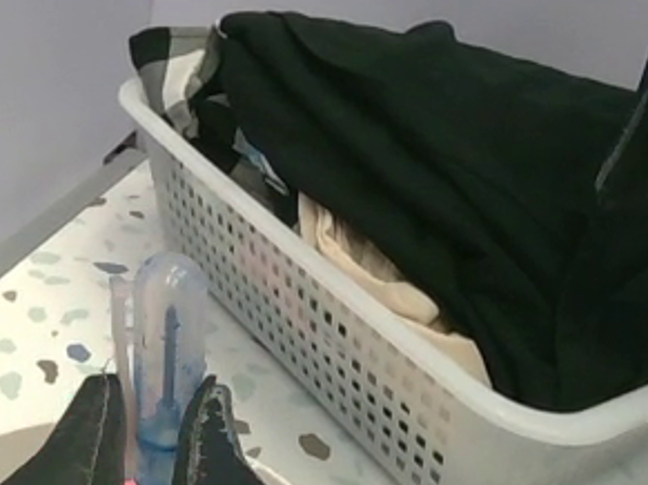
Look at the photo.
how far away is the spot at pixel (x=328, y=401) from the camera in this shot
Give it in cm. The depth is 44.6 cm.
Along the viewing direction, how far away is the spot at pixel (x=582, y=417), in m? About 0.334 m.
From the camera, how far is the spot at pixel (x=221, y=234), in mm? 468 mm.
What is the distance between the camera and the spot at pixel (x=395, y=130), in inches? Approximately 16.9 in.
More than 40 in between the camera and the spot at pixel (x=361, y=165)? No
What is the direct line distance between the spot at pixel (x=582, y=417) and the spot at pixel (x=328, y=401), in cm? 14.7 cm
